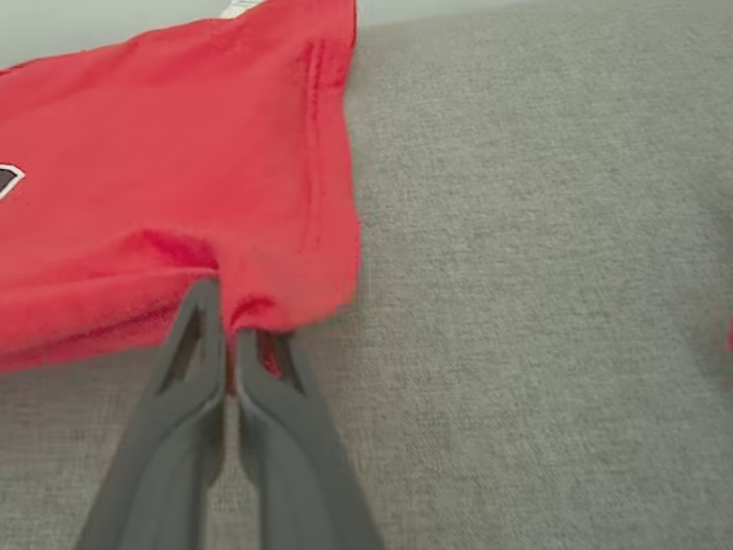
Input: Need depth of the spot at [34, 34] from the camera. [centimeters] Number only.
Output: 44.1
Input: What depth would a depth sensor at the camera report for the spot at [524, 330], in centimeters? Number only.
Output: 19.6
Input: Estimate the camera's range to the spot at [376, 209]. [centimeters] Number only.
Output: 23.1
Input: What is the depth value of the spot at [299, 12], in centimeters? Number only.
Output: 31.2
